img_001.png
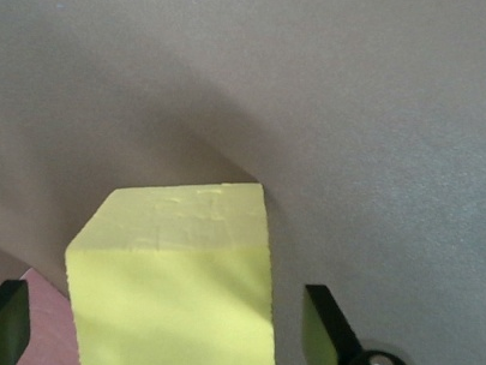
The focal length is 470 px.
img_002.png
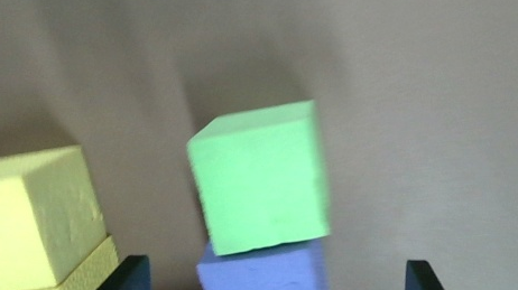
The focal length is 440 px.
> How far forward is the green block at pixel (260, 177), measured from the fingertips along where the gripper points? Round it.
approx. 0.04 metres
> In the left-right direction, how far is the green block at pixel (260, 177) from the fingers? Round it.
left 0.01 metres
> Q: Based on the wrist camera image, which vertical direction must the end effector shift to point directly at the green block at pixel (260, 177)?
up
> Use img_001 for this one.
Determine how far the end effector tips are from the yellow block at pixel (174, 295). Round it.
approx. 0.03 metres
